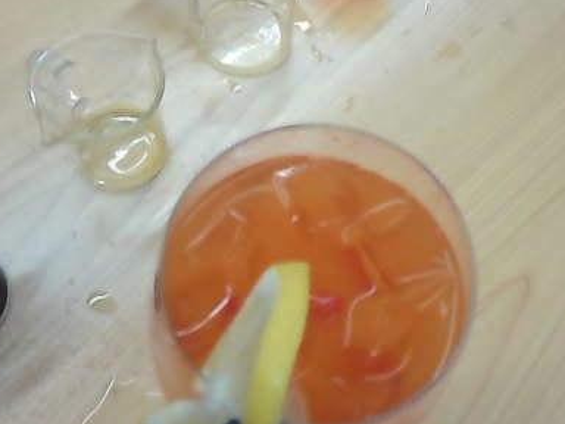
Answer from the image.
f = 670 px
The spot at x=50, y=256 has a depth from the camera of 34.0 centimeters.
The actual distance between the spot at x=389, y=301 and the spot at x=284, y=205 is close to 3.3 centimeters.
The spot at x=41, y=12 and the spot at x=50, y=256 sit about 15.5 centimeters from each other.
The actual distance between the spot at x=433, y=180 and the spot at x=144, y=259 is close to 16.0 centimeters.
